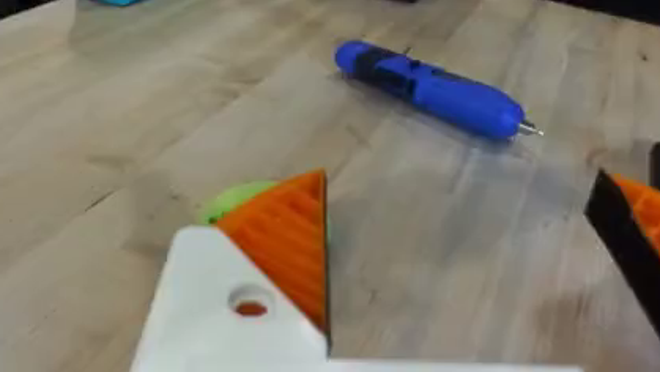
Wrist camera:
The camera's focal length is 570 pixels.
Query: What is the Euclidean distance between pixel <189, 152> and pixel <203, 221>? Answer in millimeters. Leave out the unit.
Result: 91
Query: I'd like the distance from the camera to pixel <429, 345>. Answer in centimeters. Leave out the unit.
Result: 35
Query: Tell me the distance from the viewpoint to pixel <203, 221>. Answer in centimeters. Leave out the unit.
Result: 41
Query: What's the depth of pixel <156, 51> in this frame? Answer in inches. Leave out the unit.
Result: 24
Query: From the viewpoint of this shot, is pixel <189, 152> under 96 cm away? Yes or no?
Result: yes
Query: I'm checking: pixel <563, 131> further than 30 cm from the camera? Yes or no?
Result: yes
